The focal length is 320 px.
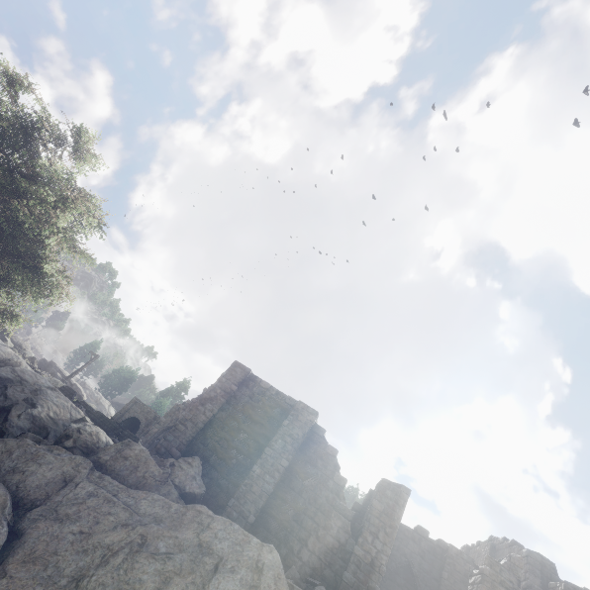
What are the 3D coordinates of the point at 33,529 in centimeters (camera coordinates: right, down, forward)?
(-794, 710, 959)

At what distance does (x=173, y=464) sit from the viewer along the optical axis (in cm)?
1374

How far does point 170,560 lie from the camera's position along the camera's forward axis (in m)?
9.17

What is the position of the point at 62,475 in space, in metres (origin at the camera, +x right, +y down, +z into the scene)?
(-8.56, 6.67, 11.64)

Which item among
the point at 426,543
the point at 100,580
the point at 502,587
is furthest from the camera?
the point at 426,543

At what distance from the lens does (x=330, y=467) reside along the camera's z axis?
1591 centimetres

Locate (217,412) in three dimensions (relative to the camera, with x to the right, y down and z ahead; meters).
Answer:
(-4.29, 6.45, 17.42)

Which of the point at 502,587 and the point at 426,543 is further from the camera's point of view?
the point at 426,543

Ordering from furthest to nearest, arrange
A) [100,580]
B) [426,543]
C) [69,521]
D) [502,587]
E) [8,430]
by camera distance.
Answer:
[426,543] > [8,430] > [502,587] > [69,521] > [100,580]

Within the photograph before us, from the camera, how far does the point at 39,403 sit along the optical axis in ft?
54.5

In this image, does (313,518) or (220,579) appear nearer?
(220,579)

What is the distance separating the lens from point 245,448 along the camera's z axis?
16.3 metres

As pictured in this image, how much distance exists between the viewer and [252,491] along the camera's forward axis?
48.3 feet

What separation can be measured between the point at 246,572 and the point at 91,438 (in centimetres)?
953

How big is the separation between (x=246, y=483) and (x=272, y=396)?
464cm

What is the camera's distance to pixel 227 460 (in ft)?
52.0

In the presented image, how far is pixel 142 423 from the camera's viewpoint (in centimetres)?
3403

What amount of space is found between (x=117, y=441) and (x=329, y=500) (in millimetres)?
11787

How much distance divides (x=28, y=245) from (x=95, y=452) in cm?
940

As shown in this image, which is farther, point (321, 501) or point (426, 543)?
point (426, 543)

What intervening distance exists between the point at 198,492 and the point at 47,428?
29.4 ft

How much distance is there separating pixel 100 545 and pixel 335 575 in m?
9.12

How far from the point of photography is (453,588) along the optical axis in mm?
16588
